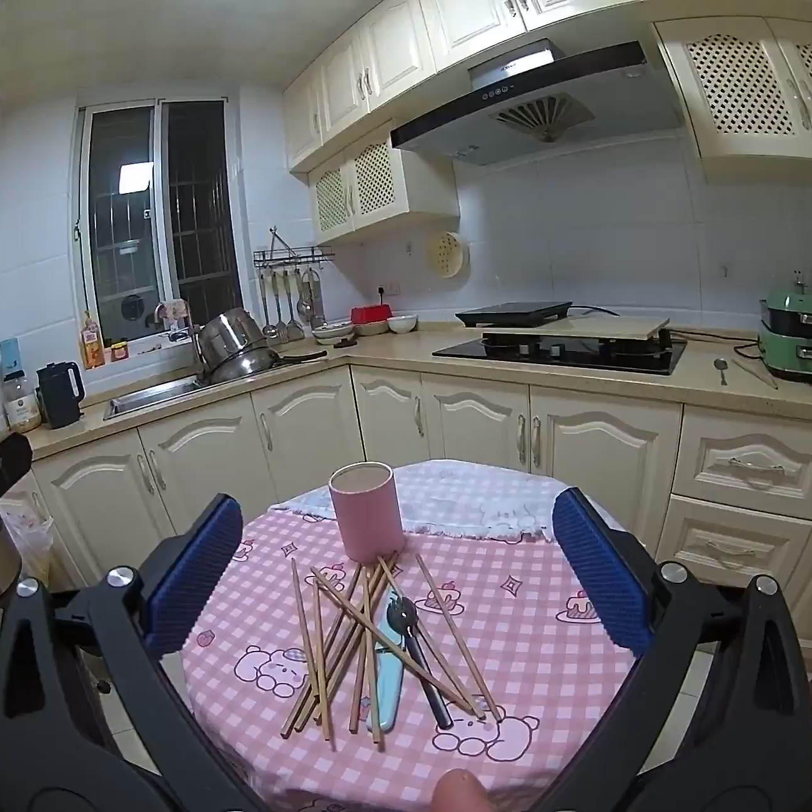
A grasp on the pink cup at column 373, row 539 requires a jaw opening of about 8 centimetres.
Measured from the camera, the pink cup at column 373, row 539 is 45 centimetres away.
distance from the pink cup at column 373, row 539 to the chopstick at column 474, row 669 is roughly 21 centimetres
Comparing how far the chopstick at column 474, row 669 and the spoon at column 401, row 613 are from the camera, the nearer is the chopstick.
